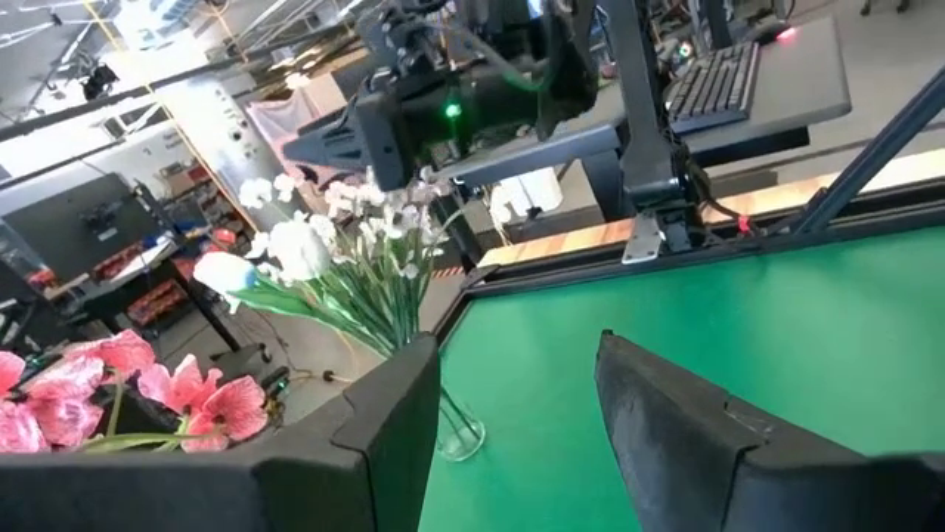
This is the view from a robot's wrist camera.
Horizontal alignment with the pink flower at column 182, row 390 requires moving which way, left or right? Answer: Compared with the jaws, the pink flower at column 182, row 390 is off to the left.
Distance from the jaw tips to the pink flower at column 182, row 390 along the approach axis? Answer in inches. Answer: Measured along the approach axis, the fingertips are short of the pink flower at column 182, row 390 by 2.5 inches.
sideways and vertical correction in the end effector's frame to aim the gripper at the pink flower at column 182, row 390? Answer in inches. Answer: To center the pink flower at column 182, row 390 on the tool axis, the gripper moves 5.0 inches left and 2.1 inches down.
